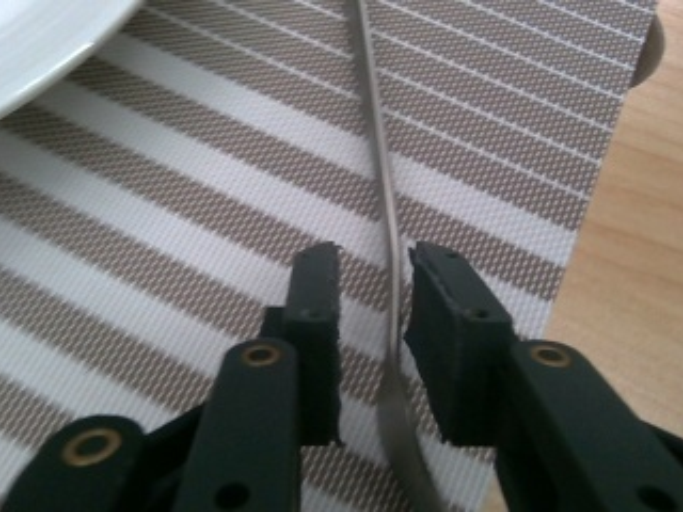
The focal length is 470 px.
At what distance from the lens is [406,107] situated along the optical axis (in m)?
0.142

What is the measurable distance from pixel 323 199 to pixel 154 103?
0.060 metres

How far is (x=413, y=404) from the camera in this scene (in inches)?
4.61

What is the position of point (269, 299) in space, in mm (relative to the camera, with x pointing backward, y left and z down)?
(-123, 19, 12)

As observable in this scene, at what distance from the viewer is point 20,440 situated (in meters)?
0.111

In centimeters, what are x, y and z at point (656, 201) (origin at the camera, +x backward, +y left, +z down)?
(-13.7, -9.3, -1.6)

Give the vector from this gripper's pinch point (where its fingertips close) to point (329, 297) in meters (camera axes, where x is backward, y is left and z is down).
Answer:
(0.034, 0.009, 0.001)

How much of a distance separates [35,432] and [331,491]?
7.4 cm

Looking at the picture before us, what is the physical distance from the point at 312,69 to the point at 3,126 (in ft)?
0.308

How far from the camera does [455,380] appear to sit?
2.97 inches

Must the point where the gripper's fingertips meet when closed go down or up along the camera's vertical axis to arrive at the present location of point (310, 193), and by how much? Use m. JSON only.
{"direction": "up", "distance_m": 0.024}

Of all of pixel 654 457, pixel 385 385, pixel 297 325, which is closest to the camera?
pixel 654 457

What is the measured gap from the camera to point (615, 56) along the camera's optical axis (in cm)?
15.1

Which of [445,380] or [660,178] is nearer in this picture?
[445,380]

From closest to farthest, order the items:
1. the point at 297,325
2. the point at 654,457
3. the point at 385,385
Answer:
the point at 654,457, the point at 297,325, the point at 385,385

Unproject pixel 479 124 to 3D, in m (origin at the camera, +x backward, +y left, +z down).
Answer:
(-0.142, -0.042, -0.040)

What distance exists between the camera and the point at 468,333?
0.240ft

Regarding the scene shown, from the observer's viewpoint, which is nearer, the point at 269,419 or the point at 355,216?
the point at 269,419

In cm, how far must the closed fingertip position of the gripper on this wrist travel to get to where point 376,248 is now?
1.9

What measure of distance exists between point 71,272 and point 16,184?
0.107 feet

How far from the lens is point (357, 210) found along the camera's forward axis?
0.432 feet

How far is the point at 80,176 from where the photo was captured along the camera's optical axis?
5.17 inches

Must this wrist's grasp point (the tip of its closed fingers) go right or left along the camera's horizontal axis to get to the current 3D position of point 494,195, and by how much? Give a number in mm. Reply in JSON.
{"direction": "right", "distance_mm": 37}

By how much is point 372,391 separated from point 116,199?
0.088m

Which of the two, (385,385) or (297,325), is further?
(385,385)

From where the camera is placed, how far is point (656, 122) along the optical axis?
0.476 ft
